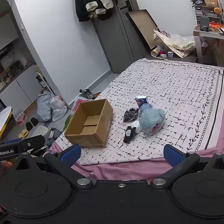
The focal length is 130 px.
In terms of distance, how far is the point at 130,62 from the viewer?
1.677 meters

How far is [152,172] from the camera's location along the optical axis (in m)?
0.335

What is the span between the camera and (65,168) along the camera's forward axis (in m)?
0.068

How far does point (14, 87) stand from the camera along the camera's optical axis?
190.8 cm

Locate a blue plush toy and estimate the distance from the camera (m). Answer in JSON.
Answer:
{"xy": [150, 121], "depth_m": 0.406}

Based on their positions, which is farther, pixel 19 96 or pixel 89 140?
pixel 19 96

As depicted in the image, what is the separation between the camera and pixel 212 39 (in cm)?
67.9

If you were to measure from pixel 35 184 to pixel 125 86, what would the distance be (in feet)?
2.409

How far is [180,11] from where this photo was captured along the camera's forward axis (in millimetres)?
779

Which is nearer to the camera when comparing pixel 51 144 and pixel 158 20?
pixel 158 20

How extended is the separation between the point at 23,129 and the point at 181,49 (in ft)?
7.920

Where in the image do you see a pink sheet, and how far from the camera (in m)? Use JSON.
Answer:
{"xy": [118, 168], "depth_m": 0.386}

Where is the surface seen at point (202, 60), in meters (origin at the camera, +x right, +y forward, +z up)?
(0.710, 0.775, 0.419)

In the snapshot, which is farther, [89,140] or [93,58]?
[93,58]

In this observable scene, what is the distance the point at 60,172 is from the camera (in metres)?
0.063

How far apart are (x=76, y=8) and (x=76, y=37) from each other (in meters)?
0.408

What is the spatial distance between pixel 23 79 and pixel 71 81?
1277mm

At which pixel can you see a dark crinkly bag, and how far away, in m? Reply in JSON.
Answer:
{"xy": [131, 114], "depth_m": 0.534}

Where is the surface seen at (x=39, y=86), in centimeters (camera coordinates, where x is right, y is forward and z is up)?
(-147.7, 228.5, 51.4)

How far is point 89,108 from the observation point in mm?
628
